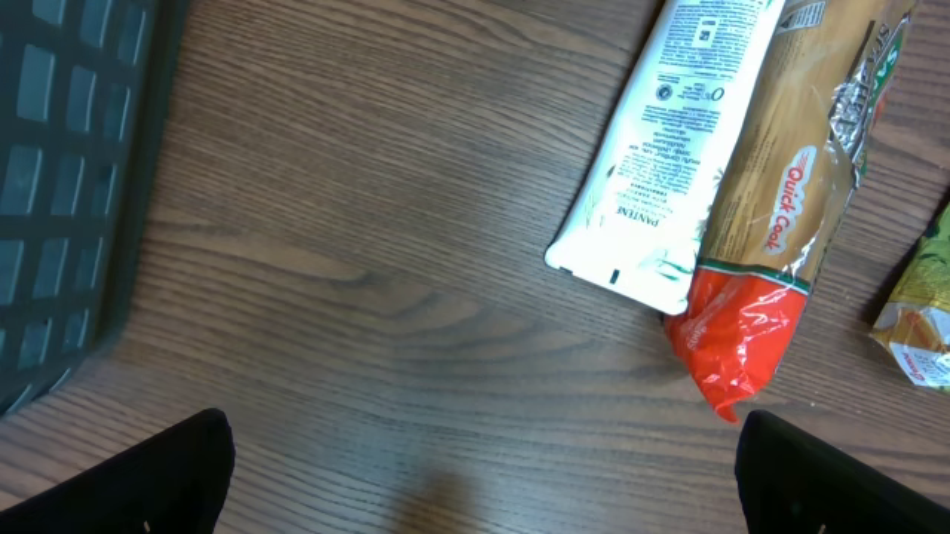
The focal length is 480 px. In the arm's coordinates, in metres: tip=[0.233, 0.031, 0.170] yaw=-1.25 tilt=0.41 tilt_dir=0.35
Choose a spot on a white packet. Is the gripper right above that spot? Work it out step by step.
White packet: pixel (625, 246)
Where the gripper would land: (479, 314)
Offset right in the picture ≈ 0.075 m
Offset up in the picture ≈ 0.039 m
Picture right, in the arm's axes = (cos(yaw), sin(yaw)) = (cos(-1.25), sin(-1.25)) = (0.315, -0.949)
Picture up, in the arm's axes = (-sin(yaw), cos(yaw)) = (0.949, 0.315)
Move = offset right × picture right + offset up × picture up = 0.075 × (0.315, -0.949) + 0.039 × (0.949, 0.315) = (0.061, -0.059) m
New position = tip + move = (0.233, 0.031) + (0.061, -0.059) = (0.294, -0.028) m
Length of the move = √(0.061² + (-0.059)²) = 0.085 m
Lined up (within 0.02 m)? 0.085 ≥ 0.02, so no
